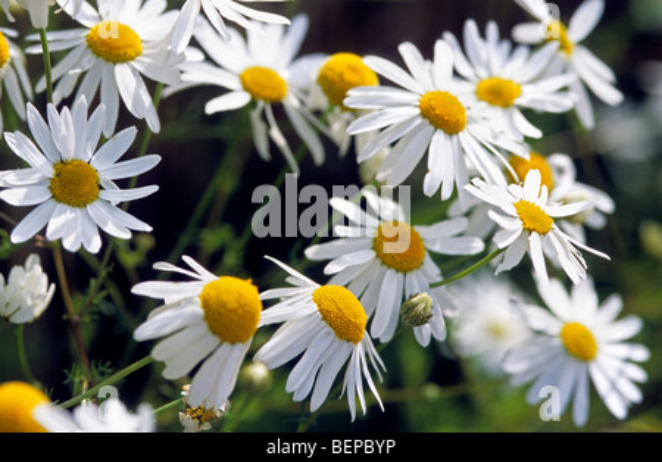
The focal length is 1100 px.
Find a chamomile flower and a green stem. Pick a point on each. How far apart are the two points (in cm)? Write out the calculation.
Chamomile flower: pixel (427, 124), depth ≈ 20.3 cm
Green stem: pixel (71, 306), depth ≈ 20.0 cm
Difference in the image plane ≈ 7.3 cm
Depth difference = 20.3 - 20.0 = 0.3 cm
Distance = √(difference in the image plane² + depth difference²) = √(7.3² + 0.3²) = 7.3 cm
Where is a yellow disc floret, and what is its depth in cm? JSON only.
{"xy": [231, 309], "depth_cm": 17.1}
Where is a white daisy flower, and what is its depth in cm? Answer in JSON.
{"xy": [392, 262], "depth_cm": 19.8}
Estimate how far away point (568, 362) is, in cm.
23.3
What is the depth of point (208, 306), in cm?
17.1
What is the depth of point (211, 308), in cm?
17.1
